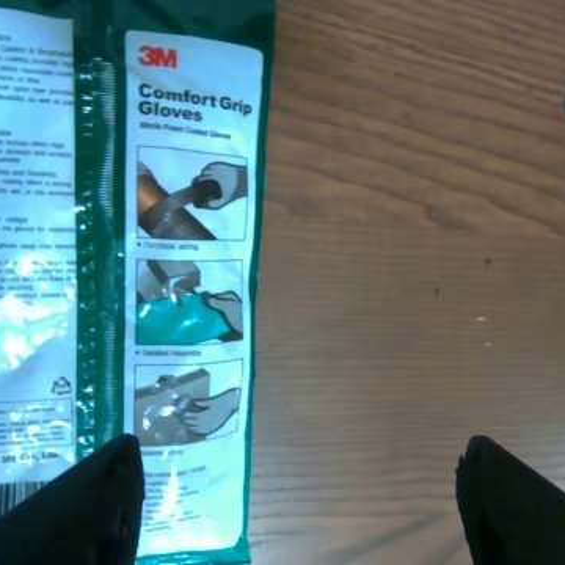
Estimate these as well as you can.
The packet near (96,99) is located 17 cm from the end effector's fingertips.
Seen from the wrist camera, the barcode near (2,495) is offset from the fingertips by 13 cm left.
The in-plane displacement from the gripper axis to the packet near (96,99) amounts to 8 cm left and 5 cm up.
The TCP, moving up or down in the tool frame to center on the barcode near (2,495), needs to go 11 cm down.
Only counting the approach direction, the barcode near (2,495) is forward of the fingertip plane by 9 cm.
